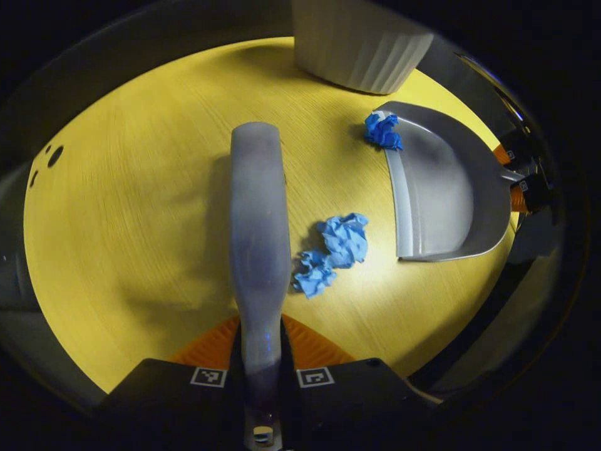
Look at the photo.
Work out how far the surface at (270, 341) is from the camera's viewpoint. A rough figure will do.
8 cm
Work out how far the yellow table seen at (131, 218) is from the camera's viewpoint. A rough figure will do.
14 cm
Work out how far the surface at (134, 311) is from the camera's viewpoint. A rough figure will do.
12 cm
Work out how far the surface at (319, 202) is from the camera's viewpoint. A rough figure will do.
18 cm
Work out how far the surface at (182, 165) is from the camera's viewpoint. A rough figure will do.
16 cm
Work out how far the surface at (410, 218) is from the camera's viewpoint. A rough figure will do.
20 cm
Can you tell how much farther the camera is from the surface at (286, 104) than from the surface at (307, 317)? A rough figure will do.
3 cm
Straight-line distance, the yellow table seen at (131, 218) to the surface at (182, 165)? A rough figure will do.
8 cm
